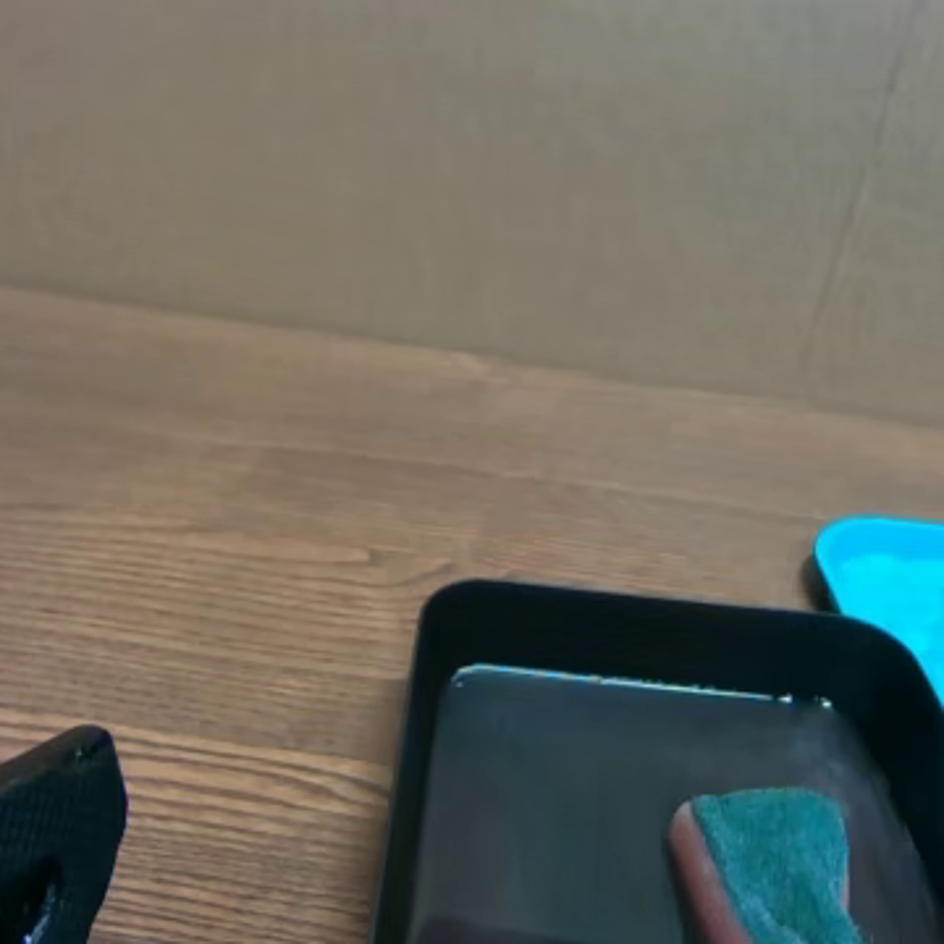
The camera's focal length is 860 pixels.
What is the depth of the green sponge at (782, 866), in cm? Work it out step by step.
True size ~ 5.0 cm
Edges: (677, 866), (845, 866)
Size in pixels = 845 - 677 = 168 px
Distance from the camera = focal length * true size / size in pixels = 860 * 5.0 / 168 = 25.6 cm
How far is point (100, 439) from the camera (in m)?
0.45
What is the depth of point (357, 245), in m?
0.58
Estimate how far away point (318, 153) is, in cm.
55.4
